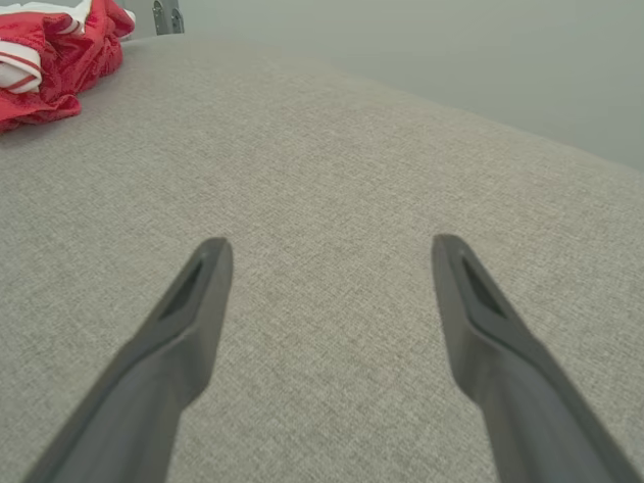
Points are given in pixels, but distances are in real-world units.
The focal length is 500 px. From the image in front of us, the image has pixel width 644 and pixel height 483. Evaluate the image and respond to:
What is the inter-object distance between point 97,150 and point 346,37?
578 mm

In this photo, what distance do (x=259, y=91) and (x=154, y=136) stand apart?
10.6 cm

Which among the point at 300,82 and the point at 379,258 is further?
the point at 300,82

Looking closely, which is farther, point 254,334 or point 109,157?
point 109,157

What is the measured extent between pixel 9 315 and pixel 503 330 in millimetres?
221

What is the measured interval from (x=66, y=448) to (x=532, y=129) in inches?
27.54

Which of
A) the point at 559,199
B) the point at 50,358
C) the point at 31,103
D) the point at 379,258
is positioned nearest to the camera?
the point at 50,358

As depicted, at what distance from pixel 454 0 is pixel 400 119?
0.373m

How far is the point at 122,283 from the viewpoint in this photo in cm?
23.4

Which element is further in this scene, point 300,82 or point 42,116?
point 300,82

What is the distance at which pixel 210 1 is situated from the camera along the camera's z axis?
98.0 centimetres

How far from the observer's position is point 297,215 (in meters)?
0.271

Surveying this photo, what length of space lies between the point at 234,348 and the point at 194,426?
0.034 m

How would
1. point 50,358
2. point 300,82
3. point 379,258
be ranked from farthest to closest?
point 300,82 > point 379,258 > point 50,358

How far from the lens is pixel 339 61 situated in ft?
2.724

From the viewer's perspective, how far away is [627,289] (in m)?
0.232

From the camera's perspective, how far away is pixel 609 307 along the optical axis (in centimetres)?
22.3

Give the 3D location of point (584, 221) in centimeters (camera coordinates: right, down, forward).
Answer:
(14.2, -1.1, 27.4)

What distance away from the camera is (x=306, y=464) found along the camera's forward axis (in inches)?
6.74

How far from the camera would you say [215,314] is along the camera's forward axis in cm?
9.4

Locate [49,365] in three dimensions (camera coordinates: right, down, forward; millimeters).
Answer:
(-110, 50, 204)

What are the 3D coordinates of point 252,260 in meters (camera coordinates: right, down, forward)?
(-0.034, 0.009, 0.244)

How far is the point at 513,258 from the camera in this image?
0.807 ft
